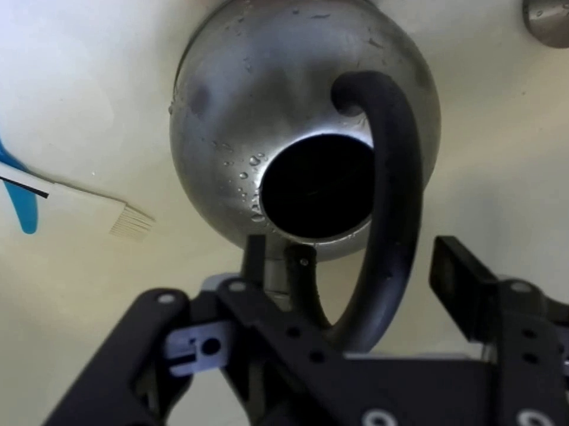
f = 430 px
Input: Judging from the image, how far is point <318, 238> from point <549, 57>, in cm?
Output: 25.2
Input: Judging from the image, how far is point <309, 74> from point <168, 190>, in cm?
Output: 19.1
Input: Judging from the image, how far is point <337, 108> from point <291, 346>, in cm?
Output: 16.8
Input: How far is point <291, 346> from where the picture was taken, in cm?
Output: 9.0
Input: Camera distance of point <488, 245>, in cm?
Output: 36.7
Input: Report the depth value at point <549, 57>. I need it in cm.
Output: 35.9
